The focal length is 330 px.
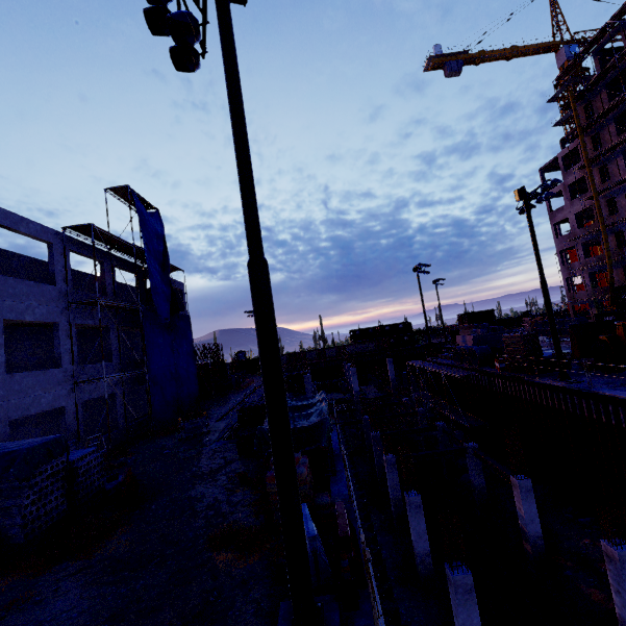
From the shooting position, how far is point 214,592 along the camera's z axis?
6382 mm

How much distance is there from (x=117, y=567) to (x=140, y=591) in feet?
4.89

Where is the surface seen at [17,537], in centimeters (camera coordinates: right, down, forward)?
(-745, 566, 850)

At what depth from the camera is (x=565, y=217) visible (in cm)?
4579

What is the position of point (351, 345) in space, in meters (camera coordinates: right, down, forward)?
(7.77, 6.46, 67.48)

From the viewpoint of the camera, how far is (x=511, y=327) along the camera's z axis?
74.7m

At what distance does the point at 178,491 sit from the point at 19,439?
12.9 m

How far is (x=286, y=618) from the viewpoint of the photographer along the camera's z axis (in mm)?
5372

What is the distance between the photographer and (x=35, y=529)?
350 inches

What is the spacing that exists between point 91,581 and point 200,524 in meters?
2.48

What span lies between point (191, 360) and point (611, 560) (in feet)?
85.1

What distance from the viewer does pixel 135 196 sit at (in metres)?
21.9

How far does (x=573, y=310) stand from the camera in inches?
1858

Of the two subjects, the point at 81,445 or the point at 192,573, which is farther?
the point at 81,445

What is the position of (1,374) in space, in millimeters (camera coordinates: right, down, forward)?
(-12113, 2379, 12993)

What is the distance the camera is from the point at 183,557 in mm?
7752

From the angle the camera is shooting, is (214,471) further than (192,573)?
Yes

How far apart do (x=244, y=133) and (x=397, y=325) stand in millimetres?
67692

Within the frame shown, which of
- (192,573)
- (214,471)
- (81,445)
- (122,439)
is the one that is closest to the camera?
(192,573)

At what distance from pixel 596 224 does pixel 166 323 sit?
5019cm

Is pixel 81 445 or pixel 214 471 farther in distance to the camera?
pixel 81 445

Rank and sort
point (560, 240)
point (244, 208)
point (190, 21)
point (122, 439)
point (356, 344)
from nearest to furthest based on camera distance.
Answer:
point (244, 208)
point (190, 21)
point (122, 439)
point (560, 240)
point (356, 344)

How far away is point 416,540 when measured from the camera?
15.0 metres
